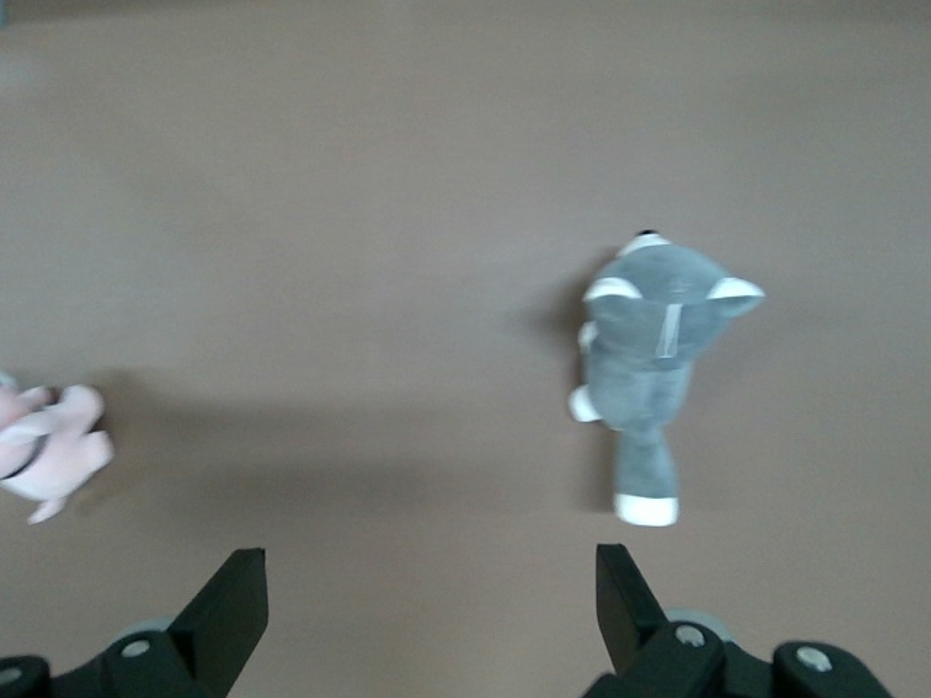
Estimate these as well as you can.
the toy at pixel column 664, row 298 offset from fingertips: right: 17.2 cm, up: 6.8 cm and forward: 30.2 cm
